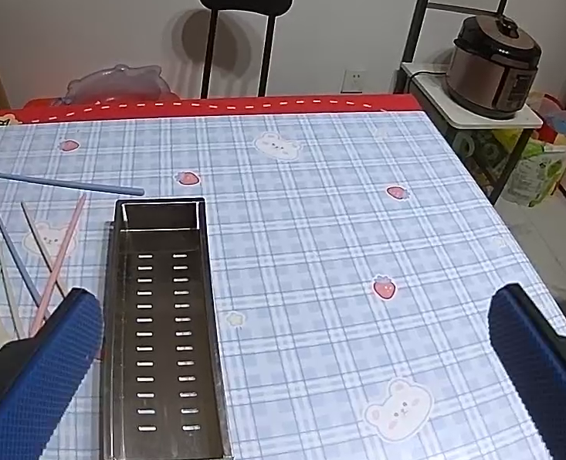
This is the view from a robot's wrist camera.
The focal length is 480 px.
Input: distance from camera to the surface at (228,91)? (Unit: feet) Return JSON.
Output: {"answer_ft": 5.0}
Input: Can you tell me which is farther away, the surface at (558,107) or the surface at (49,74)? Return JSON.
Output: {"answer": "surface at (558,107)"}
Input: Say which is more distant from the camera: the surface at (548,376) or the surface at (188,93). Return JSON.
Output: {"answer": "surface at (188,93)"}
Input: Compute the depth of the surface at (438,114) in camera coordinates. (Unit: feet) Return JSON.
Output: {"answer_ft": 4.9}
Input: The surface at (438,114) and the surface at (49,74): distance? (Unit: feet) Return JSON.
Output: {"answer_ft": 4.2}
